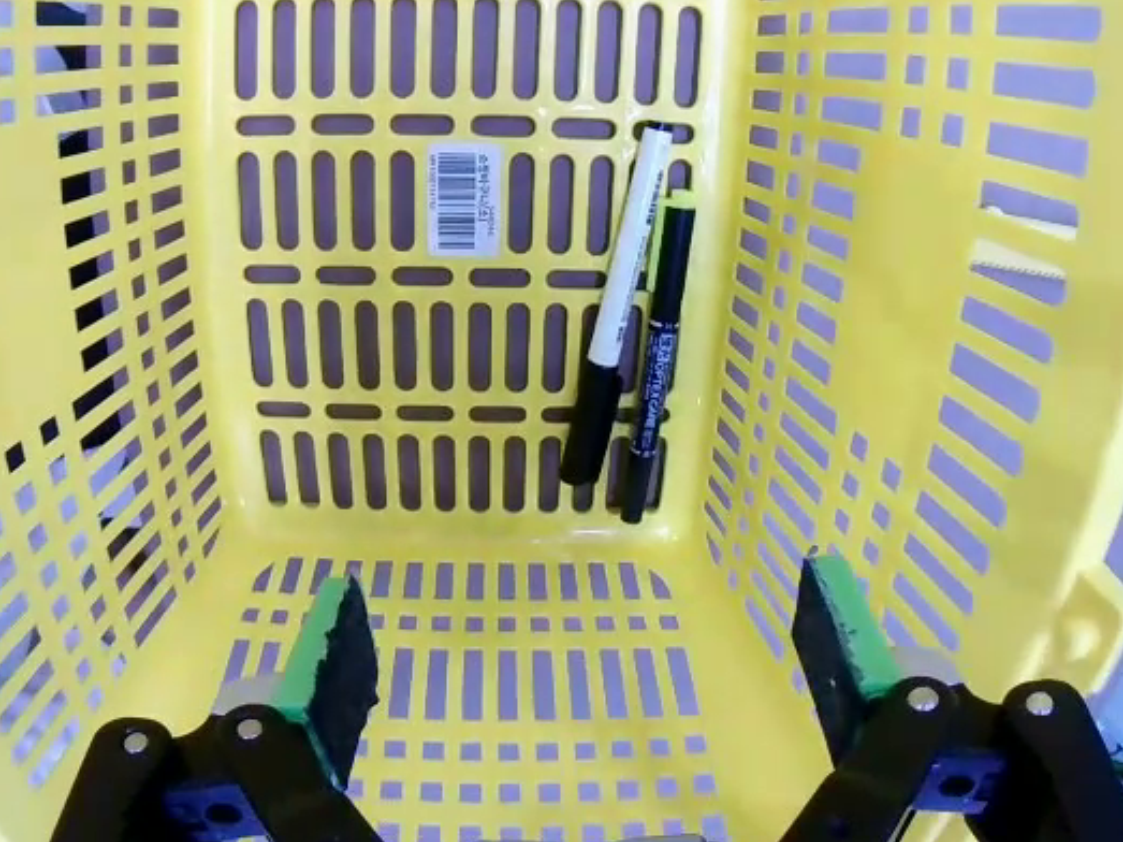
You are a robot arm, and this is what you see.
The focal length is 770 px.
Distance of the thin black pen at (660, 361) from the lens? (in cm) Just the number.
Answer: 28.9
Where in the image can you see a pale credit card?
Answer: no pale credit card visible
